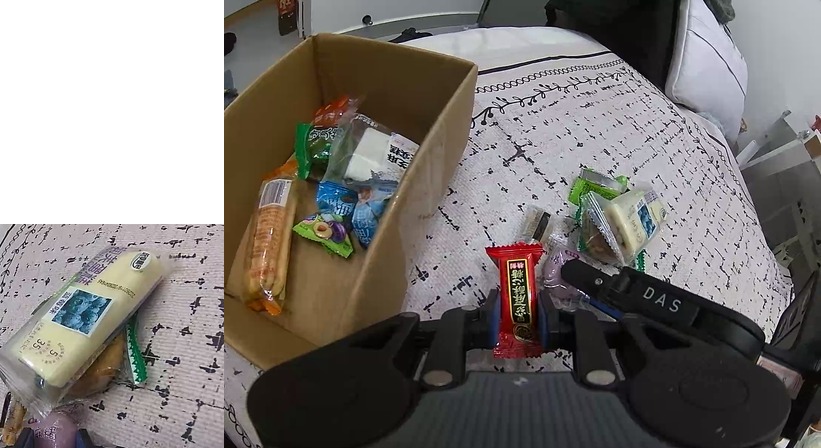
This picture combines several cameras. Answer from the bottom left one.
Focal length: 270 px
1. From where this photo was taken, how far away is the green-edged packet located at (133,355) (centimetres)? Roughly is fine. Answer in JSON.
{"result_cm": 15}
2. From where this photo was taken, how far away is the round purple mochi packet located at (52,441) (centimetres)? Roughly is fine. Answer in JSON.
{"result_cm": 12}
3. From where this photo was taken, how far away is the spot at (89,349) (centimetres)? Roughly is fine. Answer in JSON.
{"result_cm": 14}
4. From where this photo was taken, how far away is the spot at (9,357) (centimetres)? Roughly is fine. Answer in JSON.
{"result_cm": 14}
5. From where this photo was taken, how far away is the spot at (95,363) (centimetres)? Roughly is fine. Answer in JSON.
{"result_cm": 15}
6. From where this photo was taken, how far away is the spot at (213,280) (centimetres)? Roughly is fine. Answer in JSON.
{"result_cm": 16}
